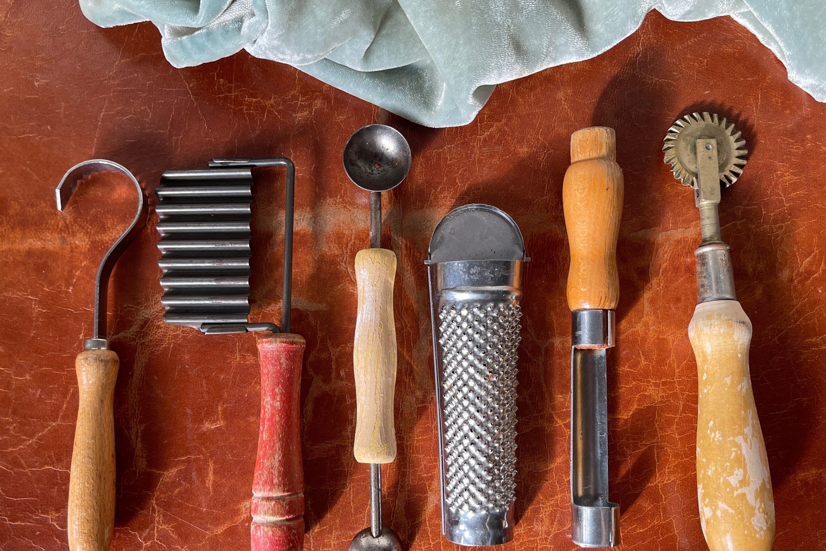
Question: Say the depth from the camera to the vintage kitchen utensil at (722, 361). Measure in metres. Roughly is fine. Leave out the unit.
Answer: 0.32

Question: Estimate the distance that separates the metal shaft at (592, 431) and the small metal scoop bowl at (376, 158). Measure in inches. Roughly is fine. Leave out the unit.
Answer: 6

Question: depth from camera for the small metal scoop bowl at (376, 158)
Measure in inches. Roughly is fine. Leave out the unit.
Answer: 14

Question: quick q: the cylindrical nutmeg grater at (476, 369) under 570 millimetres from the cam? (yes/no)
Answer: Yes

